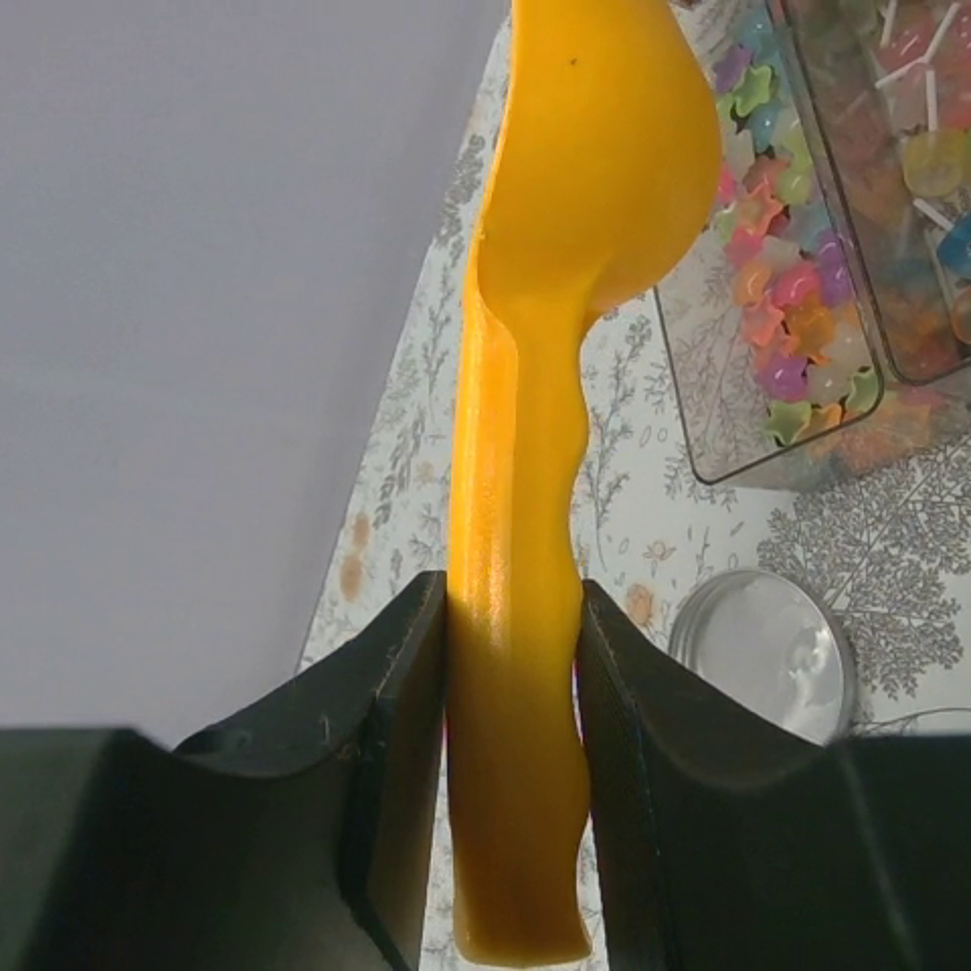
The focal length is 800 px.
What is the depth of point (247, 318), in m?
0.58
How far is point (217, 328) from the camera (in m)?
0.57
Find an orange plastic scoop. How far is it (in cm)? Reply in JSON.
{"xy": [601, 183], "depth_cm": 13.0}
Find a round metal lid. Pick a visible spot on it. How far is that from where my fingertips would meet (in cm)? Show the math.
Where the fingertips would meet: at (508, 589), depth ≈ 14.9 cm
Round metal lid: at (749, 632), depth ≈ 33.7 cm
Forward = object depth - fingertip depth = 33.7 - 14.9 = 18.8 cm
Right of the fingertips ≈ 10.1 cm
Down from the fingertips ≈ 4.1 cm
Distance = sqrt(forward^2 + right^2 + down^2) = sqrt(18.8^2 + 10.1^2 + 4.1^2) = 21.7 cm
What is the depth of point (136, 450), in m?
0.58
